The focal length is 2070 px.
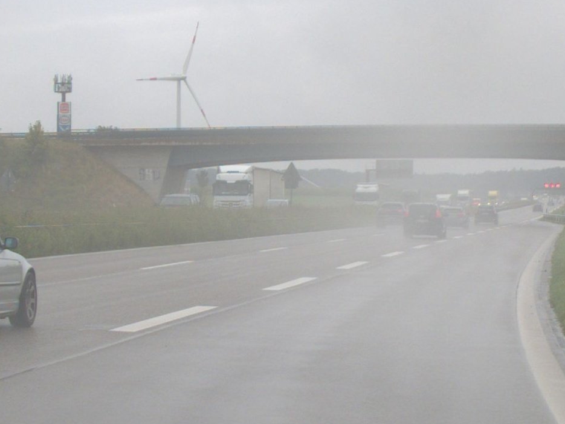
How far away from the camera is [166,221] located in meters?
67.0

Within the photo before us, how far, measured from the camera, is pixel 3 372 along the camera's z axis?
17043 mm

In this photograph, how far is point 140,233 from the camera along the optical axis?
6199cm

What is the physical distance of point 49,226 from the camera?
51.9 metres

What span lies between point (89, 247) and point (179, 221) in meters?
13.7

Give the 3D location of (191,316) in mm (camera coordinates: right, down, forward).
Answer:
(-1107, 1273, 25301)

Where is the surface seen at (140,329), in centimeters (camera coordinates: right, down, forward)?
(-156, 128, 2267)

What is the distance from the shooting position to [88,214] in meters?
59.0

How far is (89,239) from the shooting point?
182 feet

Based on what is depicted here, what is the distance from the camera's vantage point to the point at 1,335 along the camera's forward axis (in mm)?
20629

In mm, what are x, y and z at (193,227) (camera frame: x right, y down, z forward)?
(-3065, 521, 70687)

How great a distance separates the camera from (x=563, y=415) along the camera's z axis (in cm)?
1562

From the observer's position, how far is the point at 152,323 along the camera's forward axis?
23.8 metres

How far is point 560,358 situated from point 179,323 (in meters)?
5.35
